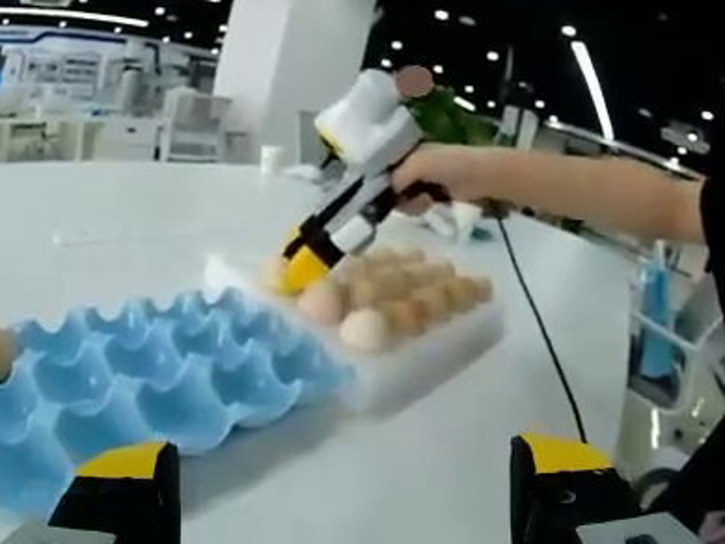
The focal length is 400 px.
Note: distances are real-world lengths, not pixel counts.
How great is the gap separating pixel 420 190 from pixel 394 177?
38 mm

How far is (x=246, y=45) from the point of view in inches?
126.37

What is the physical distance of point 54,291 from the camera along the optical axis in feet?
0.963

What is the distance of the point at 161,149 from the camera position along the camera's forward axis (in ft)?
8.283

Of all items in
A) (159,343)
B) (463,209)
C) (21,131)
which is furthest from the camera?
(21,131)

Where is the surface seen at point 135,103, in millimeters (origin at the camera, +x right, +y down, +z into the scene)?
(-1944, -1452, 2778)

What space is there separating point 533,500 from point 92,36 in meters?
7.247

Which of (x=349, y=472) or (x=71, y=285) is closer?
(x=349, y=472)

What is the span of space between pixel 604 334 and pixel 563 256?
0.596m

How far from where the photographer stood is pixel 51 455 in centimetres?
12.8

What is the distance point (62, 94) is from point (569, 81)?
581.8 cm

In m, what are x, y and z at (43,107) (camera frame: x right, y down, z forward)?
(-2.315, -1.199, 2.003)

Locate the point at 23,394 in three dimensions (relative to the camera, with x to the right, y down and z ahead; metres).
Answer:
(-0.185, 0.070, 0.150)

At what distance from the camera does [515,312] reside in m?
0.545

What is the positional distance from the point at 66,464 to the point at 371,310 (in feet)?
0.816

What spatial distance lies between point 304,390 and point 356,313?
9.6cm

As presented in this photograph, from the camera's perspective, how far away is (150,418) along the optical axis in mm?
174

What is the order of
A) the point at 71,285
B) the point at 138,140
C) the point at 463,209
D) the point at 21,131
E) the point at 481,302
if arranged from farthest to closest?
the point at 21,131 > the point at 138,140 > the point at 463,209 > the point at 481,302 > the point at 71,285

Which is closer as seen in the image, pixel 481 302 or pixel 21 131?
pixel 481 302

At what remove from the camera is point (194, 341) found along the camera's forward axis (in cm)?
25.2

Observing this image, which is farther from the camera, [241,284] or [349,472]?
[241,284]

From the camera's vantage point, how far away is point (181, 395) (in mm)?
203

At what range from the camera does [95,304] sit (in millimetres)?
300
